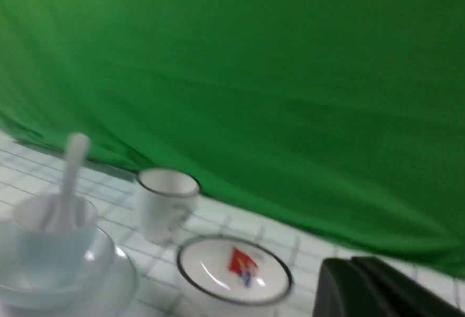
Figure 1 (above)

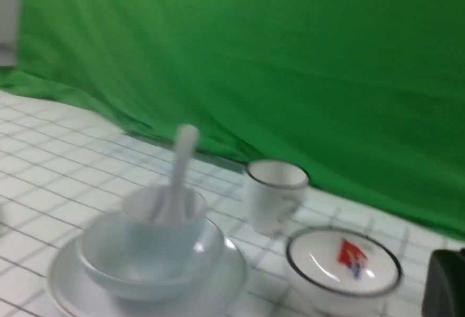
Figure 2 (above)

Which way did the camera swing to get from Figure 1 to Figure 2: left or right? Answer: left
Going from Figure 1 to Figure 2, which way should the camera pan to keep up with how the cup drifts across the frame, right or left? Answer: right
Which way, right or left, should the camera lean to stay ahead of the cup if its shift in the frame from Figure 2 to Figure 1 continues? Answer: left
